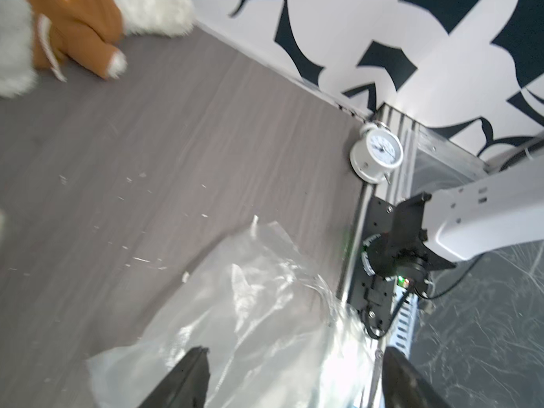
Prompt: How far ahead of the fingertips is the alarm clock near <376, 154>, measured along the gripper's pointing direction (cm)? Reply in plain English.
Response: The forward distance from the fingertips along the gripper's axis to the alarm clock near <376, 154> is 39.3 centimetres.

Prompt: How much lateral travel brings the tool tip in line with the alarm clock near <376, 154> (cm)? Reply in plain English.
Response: To line the gripper up with the alarm clock near <376, 154>, it needs to move 15.4 centimetres right.

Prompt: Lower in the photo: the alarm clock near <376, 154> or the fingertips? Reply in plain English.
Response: In the photo, the fingertips appear lower than the alarm clock near <376, 154>.

